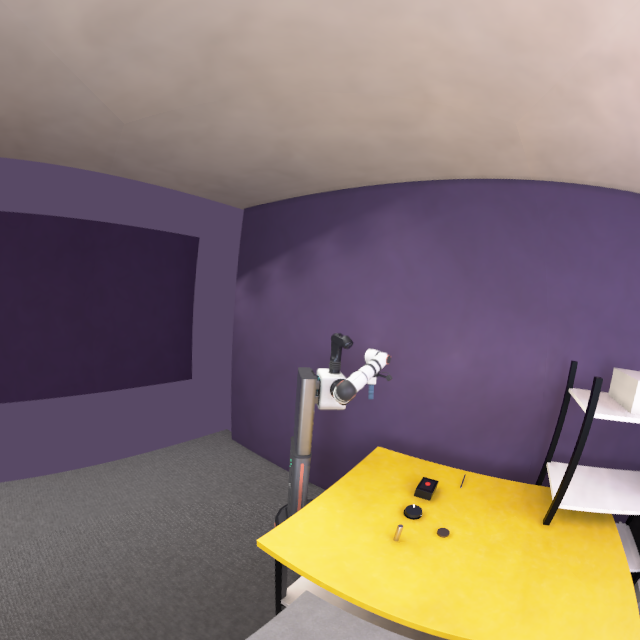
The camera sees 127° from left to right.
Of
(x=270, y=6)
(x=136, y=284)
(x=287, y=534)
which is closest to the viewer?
(x=270, y=6)

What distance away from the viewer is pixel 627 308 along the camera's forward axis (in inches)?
41.12

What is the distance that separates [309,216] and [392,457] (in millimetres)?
2002

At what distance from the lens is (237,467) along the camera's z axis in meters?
2.579

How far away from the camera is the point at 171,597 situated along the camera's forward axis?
96.2cm

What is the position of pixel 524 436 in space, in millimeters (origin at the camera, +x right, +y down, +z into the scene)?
(1326, 755, 1446)

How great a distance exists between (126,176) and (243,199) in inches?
46.07

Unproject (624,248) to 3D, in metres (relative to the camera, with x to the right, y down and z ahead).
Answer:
(1.877, -0.441, 1.032)

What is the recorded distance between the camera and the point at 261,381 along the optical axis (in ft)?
9.180

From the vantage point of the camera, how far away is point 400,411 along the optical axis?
6.471 feet

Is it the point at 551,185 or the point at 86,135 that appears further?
the point at 551,185

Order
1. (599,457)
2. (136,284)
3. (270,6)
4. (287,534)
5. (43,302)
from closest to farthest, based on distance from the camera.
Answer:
(270,6) < (287,534) < (599,457) < (43,302) < (136,284)

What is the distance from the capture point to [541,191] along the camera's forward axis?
1349mm

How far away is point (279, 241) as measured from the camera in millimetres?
2629

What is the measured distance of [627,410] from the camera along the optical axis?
2.359 ft

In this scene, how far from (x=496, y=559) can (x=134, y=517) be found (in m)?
2.345

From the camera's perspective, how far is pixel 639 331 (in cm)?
98.8

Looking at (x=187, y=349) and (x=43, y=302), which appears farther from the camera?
(x=187, y=349)

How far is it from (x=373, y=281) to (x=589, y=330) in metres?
1.555

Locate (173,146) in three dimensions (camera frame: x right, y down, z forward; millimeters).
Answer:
(-941, -1115, 1465)

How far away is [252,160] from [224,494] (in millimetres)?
2669

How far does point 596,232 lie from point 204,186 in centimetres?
301.3

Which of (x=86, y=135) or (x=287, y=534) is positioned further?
(x=86, y=135)
